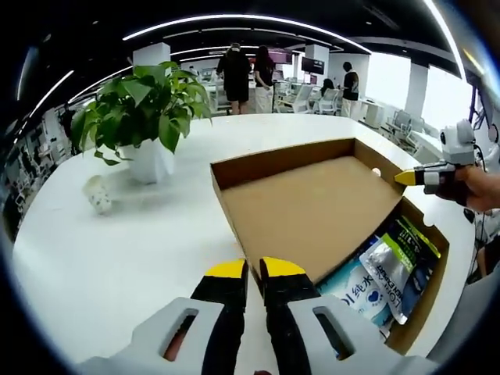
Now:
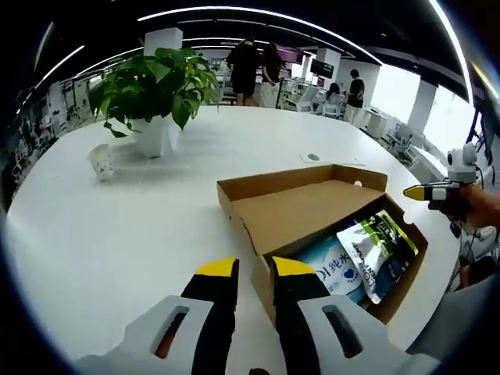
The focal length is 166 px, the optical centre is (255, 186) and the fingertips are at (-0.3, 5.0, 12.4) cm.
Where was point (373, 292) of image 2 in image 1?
[400, 313]
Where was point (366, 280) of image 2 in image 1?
[391, 302]
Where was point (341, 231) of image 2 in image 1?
[364, 252]
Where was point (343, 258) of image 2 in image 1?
[366, 280]
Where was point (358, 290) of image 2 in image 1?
[383, 312]
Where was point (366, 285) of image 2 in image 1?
[392, 306]
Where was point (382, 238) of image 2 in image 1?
[405, 249]
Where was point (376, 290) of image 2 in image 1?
[402, 309]
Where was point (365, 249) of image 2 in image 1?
[389, 268]
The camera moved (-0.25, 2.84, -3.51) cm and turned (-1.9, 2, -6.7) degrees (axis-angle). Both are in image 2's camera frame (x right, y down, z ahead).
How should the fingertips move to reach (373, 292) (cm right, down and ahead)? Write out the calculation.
Same point in image 1: (400, 313)
Lens distortion: too large to triangulate
Depth by eye: about 13.5 cm
Right of the camera: about 14.8 cm
Down from the camera: about 13.4 cm
Offset = (right, down, depth) - fingertips = (14.8, 13.4, 13.5) - (-0.3, 5.0, 12.4) = (15.1, 8.4, 1.1) cm
Is that point where the fingertips would close? no
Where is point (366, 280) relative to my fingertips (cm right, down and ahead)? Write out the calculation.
Same point in image 1: (391, 302)
Lens distortion: too large to triangulate
Depth by eye: about 14.9 cm
Right of the camera: about 13.9 cm
Down from the camera: about 11.9 cm
Offset = (right, down, depth) - fingertips = (13.9, 11.9, 14.9) - (-0.3, 5.0, 12.4) = (14.2, 6.9, 2.5) cm
Is that point where the fingertips would close? no
